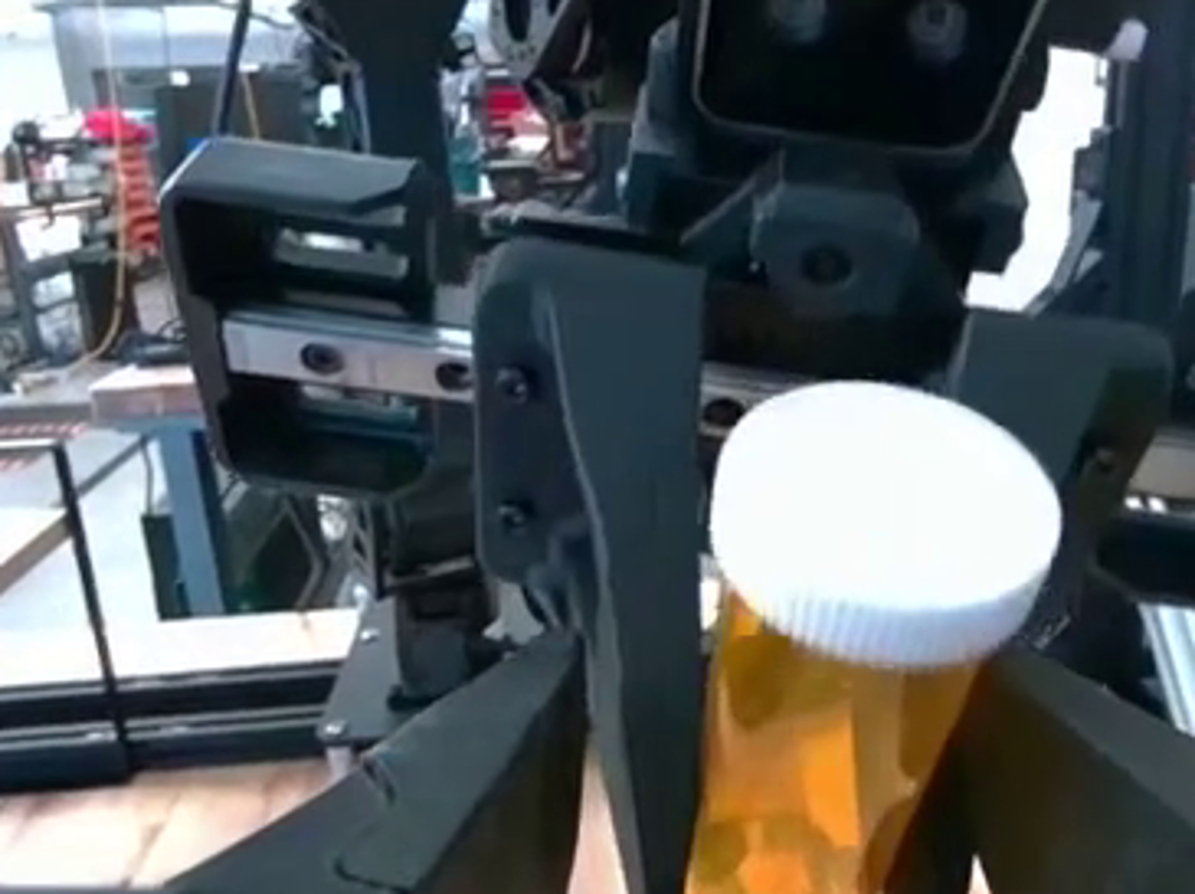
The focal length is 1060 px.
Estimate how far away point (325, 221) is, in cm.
15.3
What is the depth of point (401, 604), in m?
0.565
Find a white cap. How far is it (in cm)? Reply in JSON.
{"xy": [885, 502], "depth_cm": 8.2}
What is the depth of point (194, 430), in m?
1.604
